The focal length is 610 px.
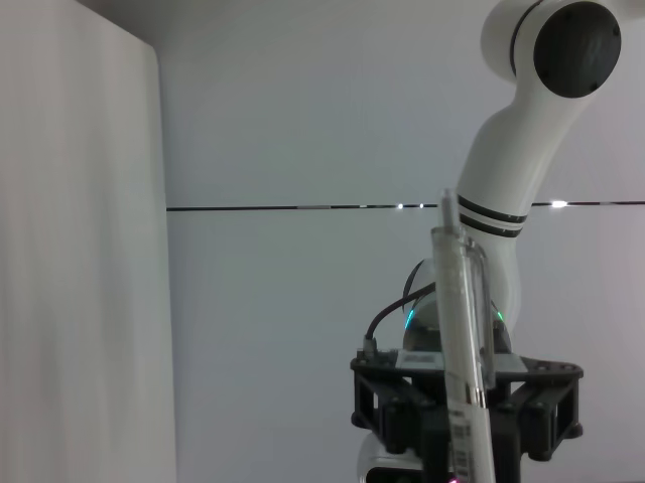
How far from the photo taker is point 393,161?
822 millimetres

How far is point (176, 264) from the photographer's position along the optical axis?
2.699 feet

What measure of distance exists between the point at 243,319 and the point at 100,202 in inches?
14.85

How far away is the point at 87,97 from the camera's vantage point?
1.511ft

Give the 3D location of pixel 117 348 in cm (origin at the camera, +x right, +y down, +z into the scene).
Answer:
(-18.5, 9.3, 53.8)

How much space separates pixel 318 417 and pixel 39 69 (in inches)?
24.42

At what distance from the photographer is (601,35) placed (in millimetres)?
366

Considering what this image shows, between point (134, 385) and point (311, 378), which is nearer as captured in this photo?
point (134, 385)

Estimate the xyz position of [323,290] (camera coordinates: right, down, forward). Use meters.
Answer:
(-0.009, 0.066, 0.839)

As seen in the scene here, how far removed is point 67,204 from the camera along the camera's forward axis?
414 millimetres

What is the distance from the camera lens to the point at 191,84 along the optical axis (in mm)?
765

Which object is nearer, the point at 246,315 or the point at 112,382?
the point at 112,382

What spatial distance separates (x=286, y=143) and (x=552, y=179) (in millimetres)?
365

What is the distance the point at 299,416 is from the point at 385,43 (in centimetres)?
51.6

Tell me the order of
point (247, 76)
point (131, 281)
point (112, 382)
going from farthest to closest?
point (247, 76), point (131, 281), point (112, 382)

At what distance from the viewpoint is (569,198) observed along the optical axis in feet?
2.767

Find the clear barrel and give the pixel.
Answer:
[463, 333]

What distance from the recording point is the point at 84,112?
0.452 metres
